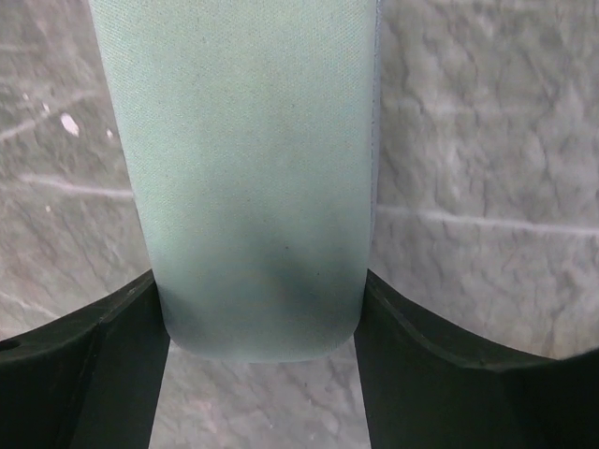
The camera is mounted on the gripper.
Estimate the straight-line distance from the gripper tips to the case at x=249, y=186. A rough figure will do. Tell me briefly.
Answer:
The straight-line distance between the gripper tips and the case at x=249, y=186 is 6 cm.
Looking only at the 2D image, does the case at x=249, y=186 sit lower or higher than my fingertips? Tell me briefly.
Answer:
In the 2D image, the case at x=249, y=186 appears higher than the fingertips.
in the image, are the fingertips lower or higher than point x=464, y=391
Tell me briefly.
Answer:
The fingertips are higher in the image.
